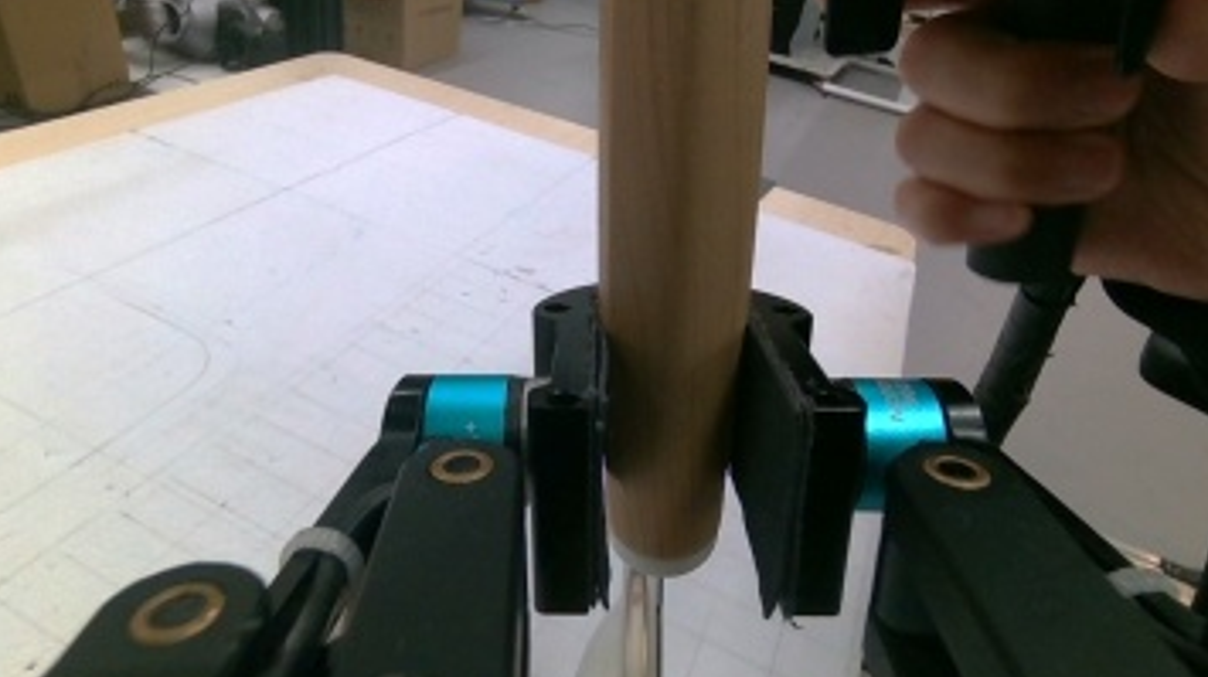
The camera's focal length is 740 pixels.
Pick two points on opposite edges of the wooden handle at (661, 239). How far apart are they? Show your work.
True size ≈ 1.9 cm
Endpoints: (602, 237), (755, 243)
Size in pixels = √((755 - 602)² + (243 - 237)²) = 153 px
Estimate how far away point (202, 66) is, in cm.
227.5
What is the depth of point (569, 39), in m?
3.543
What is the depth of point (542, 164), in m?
0.547
